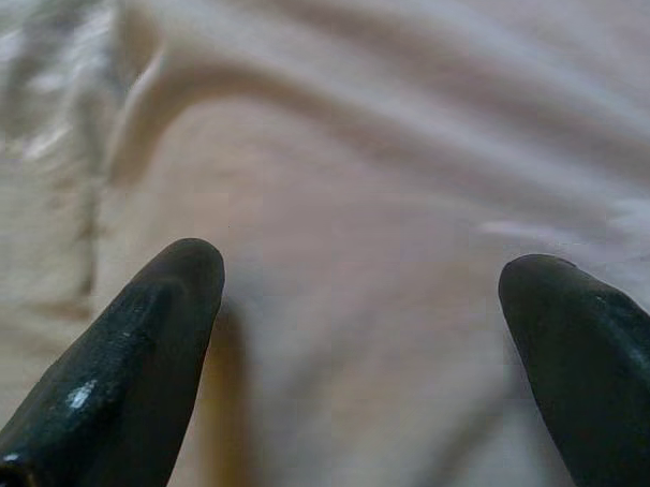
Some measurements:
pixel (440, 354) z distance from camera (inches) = 4.1
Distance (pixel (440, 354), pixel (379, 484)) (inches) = 1.3
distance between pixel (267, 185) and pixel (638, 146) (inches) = 4.3
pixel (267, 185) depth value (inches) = 4.8
